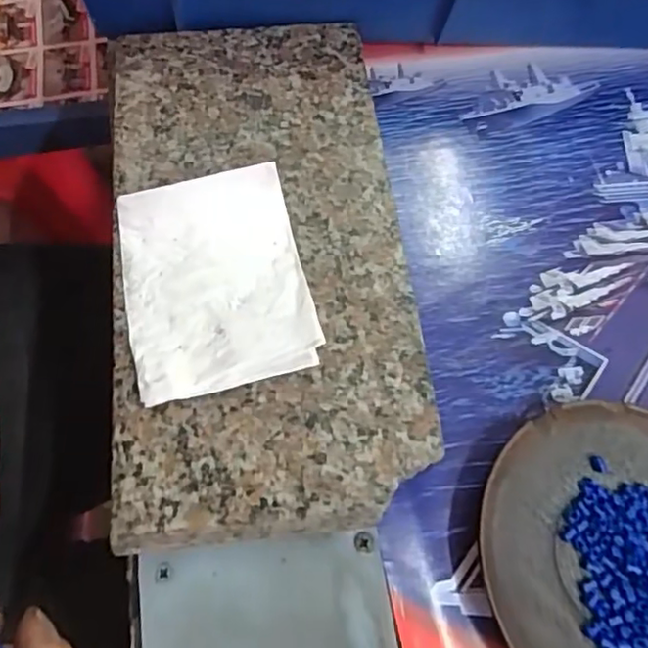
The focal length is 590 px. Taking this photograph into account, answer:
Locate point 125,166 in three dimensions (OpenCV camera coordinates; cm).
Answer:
(-9.7, -7.8, 27.0)

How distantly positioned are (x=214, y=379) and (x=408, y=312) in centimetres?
8.8

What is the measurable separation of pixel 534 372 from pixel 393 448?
8.4 centimetres

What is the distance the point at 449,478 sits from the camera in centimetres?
27.2

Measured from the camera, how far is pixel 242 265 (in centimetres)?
25.9

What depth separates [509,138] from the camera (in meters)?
0.32

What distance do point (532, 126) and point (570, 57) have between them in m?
0.06

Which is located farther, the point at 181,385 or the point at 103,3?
the point at 103,3

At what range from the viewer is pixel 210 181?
0.850 feet

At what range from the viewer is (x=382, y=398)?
0.26 m

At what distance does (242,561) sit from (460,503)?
0.304ft

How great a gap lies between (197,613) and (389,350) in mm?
123

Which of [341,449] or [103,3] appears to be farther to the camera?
[103,3]

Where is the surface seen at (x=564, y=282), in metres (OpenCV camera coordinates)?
(0.118, -0.025, 0.302)

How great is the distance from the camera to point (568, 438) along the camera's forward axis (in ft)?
0.90

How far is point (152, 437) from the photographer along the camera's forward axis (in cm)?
24.2

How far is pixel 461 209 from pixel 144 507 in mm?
202

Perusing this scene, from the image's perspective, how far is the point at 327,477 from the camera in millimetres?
245

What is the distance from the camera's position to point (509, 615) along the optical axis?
0.828 feet

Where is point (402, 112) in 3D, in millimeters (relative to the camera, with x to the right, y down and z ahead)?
(44, -123, 321)
